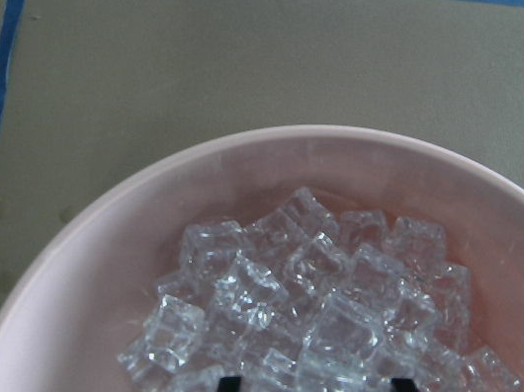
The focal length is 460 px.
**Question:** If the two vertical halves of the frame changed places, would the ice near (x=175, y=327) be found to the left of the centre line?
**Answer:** no

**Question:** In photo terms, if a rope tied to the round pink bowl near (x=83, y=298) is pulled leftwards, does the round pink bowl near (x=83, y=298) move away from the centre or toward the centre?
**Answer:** away from the centre

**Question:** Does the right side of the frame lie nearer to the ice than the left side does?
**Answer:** no

